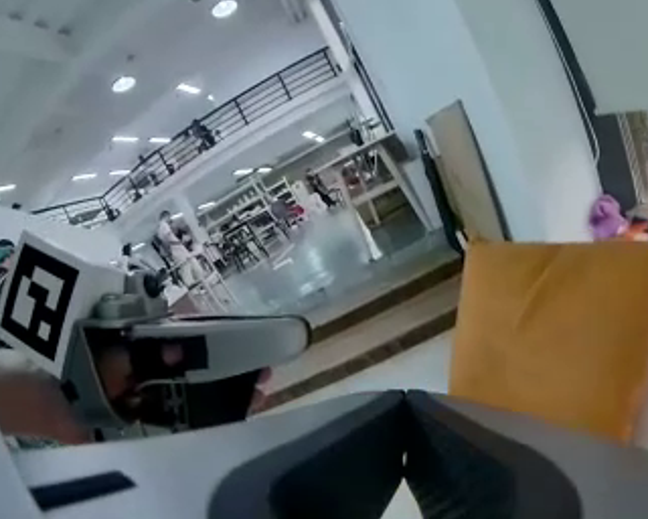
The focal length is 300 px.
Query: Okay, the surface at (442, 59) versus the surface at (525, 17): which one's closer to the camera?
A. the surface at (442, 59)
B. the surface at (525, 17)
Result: B
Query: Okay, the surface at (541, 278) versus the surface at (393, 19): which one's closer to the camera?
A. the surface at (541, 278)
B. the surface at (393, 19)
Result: A
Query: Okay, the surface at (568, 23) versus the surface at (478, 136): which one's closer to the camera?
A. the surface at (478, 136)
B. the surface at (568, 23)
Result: B
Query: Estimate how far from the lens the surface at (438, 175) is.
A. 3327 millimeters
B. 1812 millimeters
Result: B
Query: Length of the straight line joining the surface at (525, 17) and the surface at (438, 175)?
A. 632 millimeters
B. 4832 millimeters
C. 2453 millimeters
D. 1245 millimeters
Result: D
